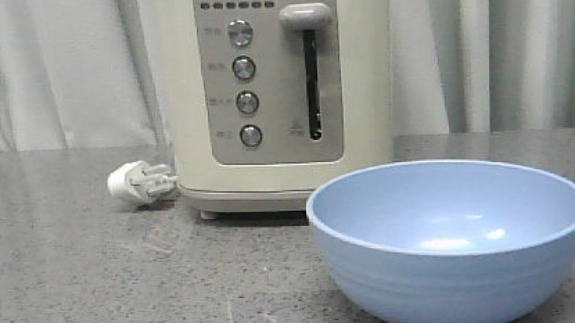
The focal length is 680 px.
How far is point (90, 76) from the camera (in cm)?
65.2
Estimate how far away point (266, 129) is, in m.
0.422
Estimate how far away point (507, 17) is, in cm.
68.4
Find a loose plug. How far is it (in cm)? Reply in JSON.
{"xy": [137, 180], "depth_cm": 47.8}
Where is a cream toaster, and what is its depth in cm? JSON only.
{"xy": [273, 68], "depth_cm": 40.8}
